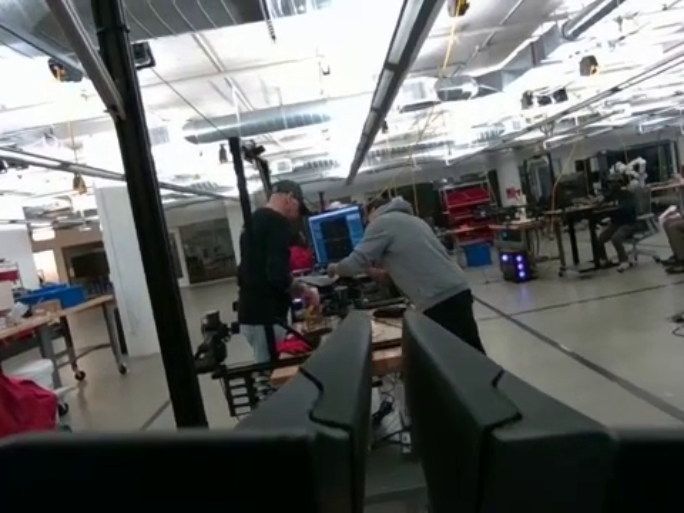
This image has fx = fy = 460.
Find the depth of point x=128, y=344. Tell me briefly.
I'd estimate 5.44 m.

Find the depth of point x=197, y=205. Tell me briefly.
I'd estimate 5.62 m.

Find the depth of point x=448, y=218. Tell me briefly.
I'd estimate 6.03 m.

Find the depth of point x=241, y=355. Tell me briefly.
I'd estimate 2.17 m.

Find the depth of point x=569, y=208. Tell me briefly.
I'd estimate 5.70 m.

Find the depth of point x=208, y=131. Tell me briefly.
I'd estimate 5.26 m.

